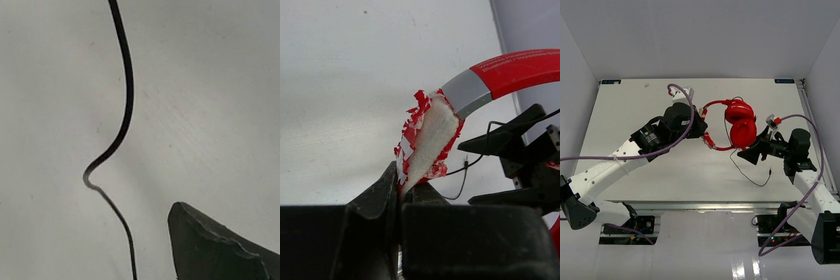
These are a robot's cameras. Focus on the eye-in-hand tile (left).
(1) how far away is the spot at 111,225 from the spot at 73,128
(A) 113 millimeters
(B) 34 millimeters
(C) 206 millimeters
(D) 62 millimeters
Solution: (A) 113 millimeters
(2) What's the z-distance of the spot at 164,161 from the camera?
(A) 345 millimeters
(B) 755 millimeters
Solution: (A) 345 millimeters
(3) Next: depth of the spot at 64,42 minus depth of the spot at 111,225.
(A) 136 millimeters
(B) 69 millimeters
Solution: (A) 136 millimeters
(4) need distance the spot at 164,161 to the spot at 269,277
(A) 259 millimeters
(B) 120 millimeters
Solution: (A) 259 millimeters
(5) Relative to the camera, is the spot at 269,277 farther off than the spot at 117,174?
(A) Yes
(B) No
Solution: (B) No
(6) From the camera, how far is the spot at 116,222?
(A) 89 millimeters
(B) 333 millimeters
(C) 172 millimeters
Solution: (B) 333 millimeters
(7) So is the spot at 73,128 further from the camera than 280 millimeters, would you say?
(A) No
(B) Yes
Solution: (B) Yes
(8) Now find how far the spot at 117,174 is from the spot at 116,222.
(A) 28 millimeters
(B) 44 millimeters
(C) 18 millimeters
Solution: (B) 44 millimeters
